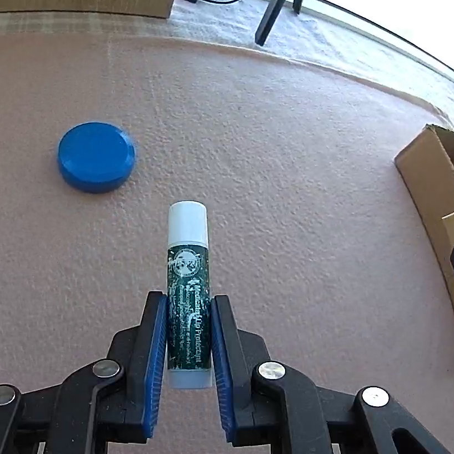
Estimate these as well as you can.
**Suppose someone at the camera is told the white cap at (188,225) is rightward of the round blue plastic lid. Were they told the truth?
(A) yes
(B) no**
A

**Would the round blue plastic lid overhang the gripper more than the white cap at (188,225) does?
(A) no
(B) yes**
B

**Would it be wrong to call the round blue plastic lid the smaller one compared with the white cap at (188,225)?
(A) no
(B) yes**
B

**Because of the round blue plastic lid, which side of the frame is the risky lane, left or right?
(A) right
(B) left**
B

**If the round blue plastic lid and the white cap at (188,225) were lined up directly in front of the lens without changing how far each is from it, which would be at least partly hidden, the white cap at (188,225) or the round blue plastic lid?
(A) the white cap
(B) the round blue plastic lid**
B

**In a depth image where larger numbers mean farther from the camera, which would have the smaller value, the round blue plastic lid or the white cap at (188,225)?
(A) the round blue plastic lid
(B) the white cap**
B

